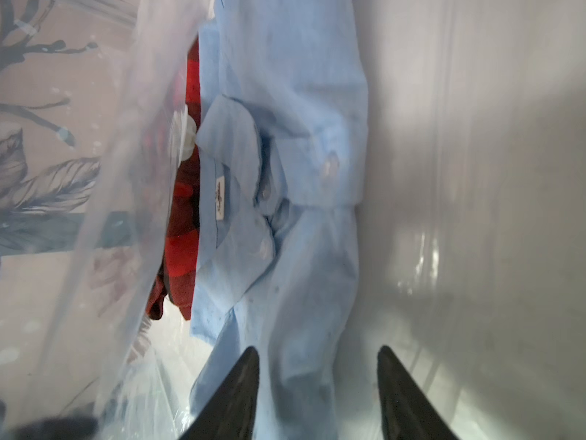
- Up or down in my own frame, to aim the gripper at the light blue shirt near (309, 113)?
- up
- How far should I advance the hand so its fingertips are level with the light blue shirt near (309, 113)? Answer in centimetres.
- 5.5 centimetres
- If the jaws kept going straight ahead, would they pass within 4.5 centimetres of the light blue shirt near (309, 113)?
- no
